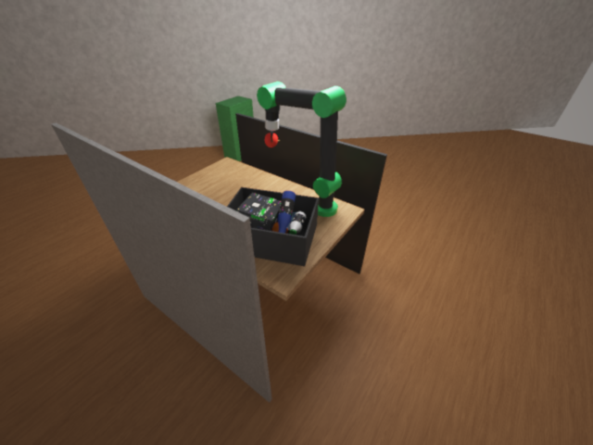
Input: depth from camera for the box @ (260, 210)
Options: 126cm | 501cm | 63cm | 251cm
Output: 126cm
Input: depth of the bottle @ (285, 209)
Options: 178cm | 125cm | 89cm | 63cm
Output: 125cm
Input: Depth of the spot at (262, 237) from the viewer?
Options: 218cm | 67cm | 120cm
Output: 120cm
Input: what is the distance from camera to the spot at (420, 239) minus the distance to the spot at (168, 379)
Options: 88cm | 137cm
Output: 88cm
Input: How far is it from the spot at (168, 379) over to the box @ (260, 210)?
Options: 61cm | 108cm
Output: 108cm
